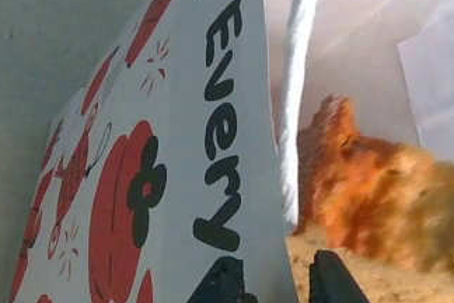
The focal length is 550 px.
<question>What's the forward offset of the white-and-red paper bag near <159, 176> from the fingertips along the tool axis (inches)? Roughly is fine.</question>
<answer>2 in</answer>
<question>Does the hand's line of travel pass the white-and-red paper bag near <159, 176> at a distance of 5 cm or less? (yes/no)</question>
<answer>yes</answer>
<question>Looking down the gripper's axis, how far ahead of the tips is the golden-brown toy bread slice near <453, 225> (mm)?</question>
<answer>14 mm</answer>
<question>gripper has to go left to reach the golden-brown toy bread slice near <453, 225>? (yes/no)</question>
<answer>no</answer>
